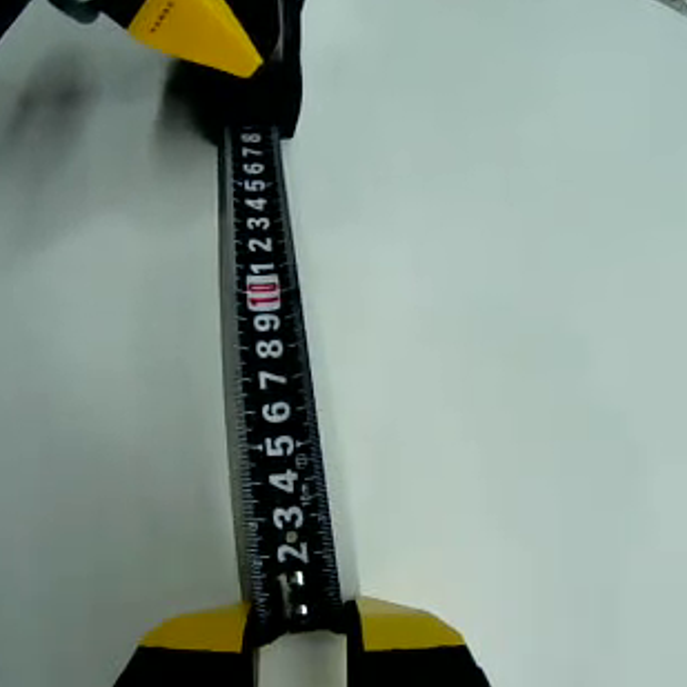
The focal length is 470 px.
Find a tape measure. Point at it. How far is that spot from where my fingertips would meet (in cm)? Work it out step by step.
Where the fingertips would meet: pixel (300, 597), depth ≈ 12.5 cm
Tape measure: pixel (281, 485), depth ≈ 12.6 cm
Ahead = object depth − fingertip depth = 12.6 − 12.5 = 0.1 cm
Right of the fingertips ≈ -0.6 cm
Down from the fingertips ≈ -3.3 cm
Total distance = √(ahead² + right² + down²) = √(0.1² + (-0.6)² + (-3.3)²) = 3.4 cm
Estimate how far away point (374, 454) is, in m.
0.141
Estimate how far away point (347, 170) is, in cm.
18.2
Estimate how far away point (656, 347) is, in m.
0.153
